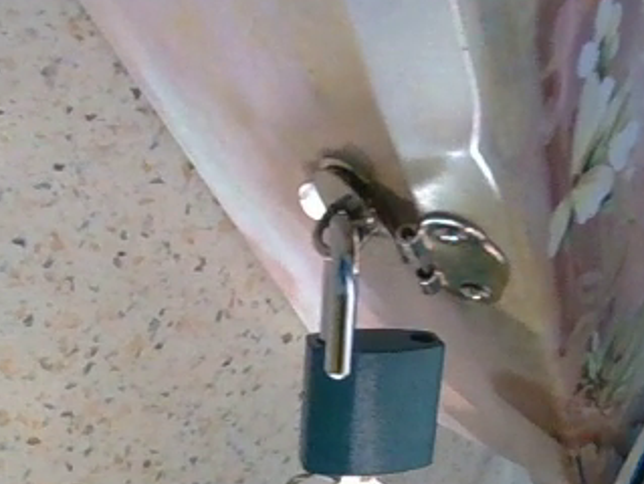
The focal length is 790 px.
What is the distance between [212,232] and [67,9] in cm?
6.4

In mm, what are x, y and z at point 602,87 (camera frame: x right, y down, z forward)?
(40, -22, 113)

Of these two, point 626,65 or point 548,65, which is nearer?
point 548,65

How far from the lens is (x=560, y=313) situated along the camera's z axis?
131 mm

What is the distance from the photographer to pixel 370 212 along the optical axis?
0.119 meters

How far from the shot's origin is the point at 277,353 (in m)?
0.221

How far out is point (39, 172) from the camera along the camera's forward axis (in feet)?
0.476

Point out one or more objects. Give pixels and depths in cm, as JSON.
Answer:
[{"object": "small silver hasp", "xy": [453, 255], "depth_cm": 11.9}]

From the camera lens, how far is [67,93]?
0.473 feet

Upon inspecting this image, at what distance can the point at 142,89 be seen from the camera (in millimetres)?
155

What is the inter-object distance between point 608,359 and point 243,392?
9.7 centimetres

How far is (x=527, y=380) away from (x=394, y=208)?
50mm

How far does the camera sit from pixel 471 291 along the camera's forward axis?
4.95 inches

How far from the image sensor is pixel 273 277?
0.203 metres

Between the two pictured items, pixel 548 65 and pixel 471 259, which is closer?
pixel 548 65

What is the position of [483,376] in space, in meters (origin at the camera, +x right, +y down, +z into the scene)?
(0.032, 0.026, 0.156)

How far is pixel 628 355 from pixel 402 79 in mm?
111
